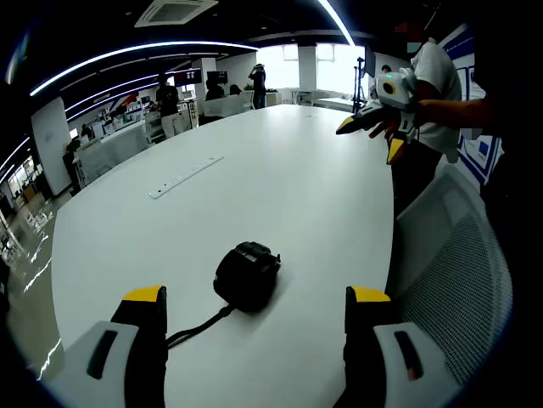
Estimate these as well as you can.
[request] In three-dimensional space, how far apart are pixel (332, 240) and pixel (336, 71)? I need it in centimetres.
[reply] My estimate is 544.7 cm.
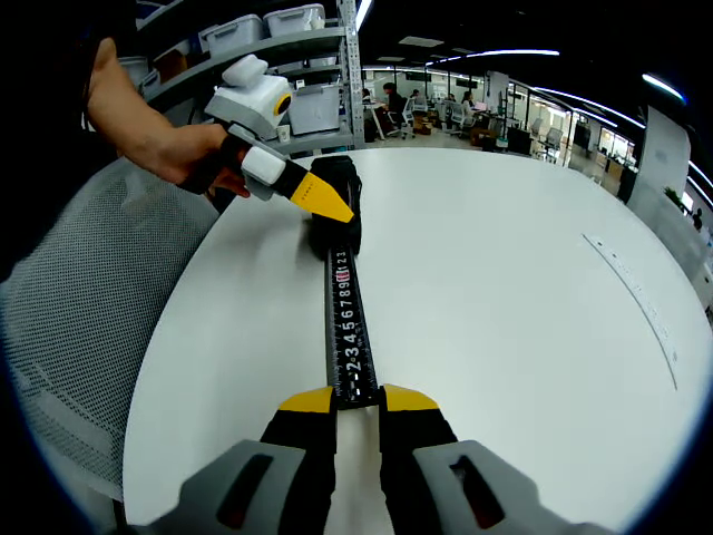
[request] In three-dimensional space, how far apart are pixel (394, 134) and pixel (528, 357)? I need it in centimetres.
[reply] My estimate is 485.1 cm.
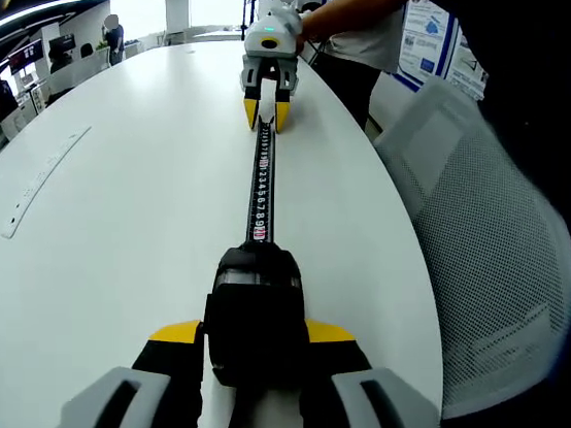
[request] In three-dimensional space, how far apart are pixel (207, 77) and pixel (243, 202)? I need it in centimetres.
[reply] My estimate is 48.2 cm.
